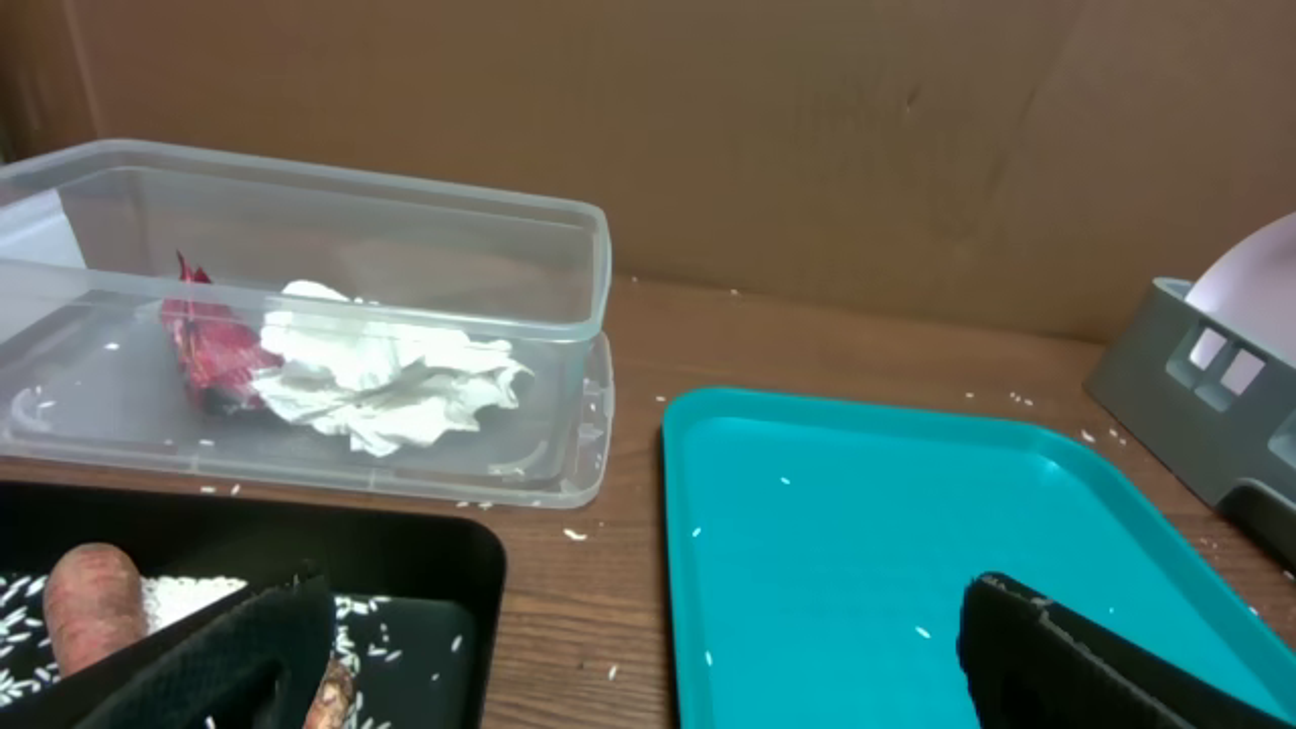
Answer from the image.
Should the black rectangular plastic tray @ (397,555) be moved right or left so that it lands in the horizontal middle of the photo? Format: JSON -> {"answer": "right"}
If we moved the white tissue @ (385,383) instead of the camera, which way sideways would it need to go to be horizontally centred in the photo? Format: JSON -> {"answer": "right"}
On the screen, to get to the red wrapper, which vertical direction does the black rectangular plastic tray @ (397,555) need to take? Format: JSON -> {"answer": "up"}
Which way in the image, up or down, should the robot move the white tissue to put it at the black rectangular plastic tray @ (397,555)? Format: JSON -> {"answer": "down"}
